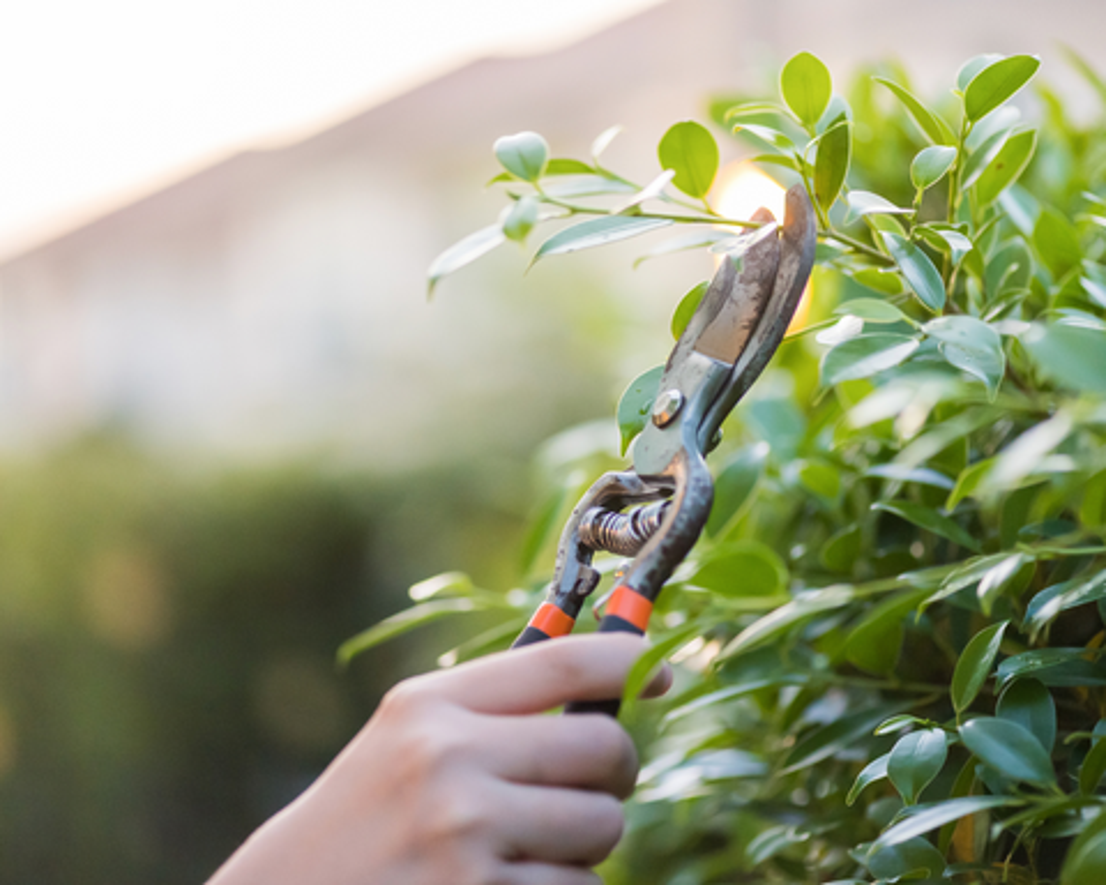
Q1. I want to know how far the metal blade at (775,307) is from the camera. Use cm.
A1. 34.9 centimeters

Q2. which is deeper pixel (805,517) or the shear handle at (657,561)
A2. pixel (805,517)

Q3. I'd like the distance from the camera to pixel (565,754). Use cm.
A3. 31.3 centimeters

Q4. distance from camera to the stem at (655,215) in cm?
A4. 34.0 centimeters

Q5. For this image, determine the depth of the rubber grip at (614,701). Use cm.
A5. 32.3 centimeters

Q6. Depth of the pruning shears at (680,434) from the viewer in cm?
A6. 35.4 centimeters

Q7. What distance is pixel (521,217) from the camera at in cm?
A7. 32.0 centimeters

